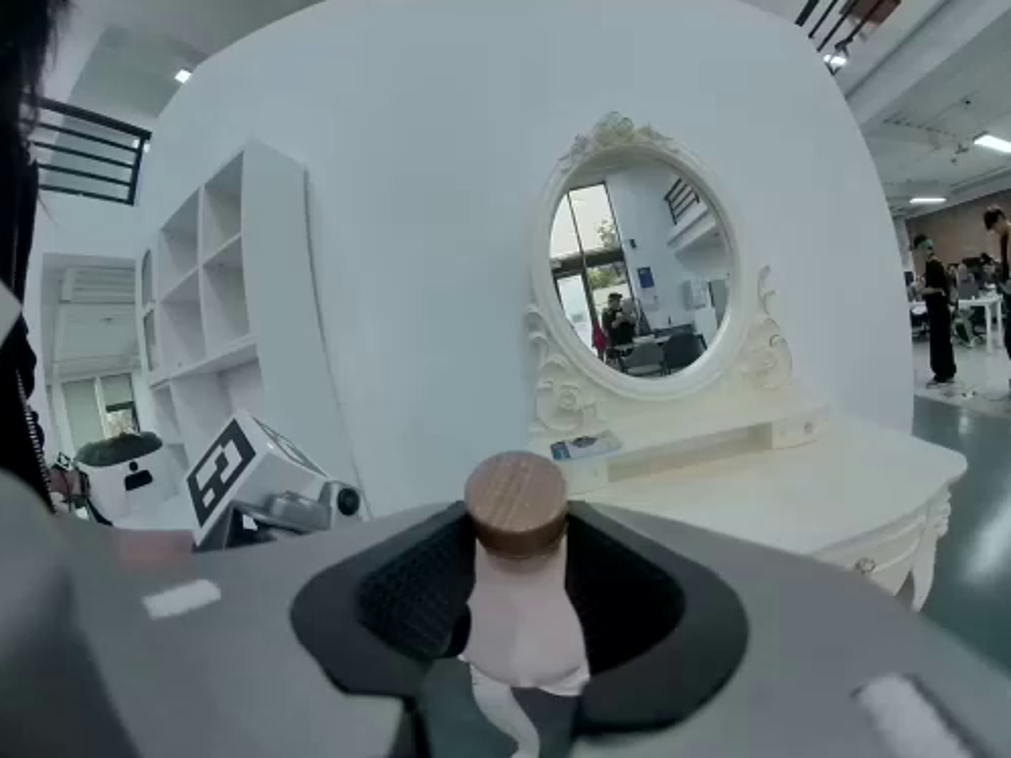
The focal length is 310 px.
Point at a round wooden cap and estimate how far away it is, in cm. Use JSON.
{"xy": [517, 503], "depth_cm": 7.6}
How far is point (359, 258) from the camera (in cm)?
88.9
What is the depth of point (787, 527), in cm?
33.8
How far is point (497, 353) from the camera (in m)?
0.810
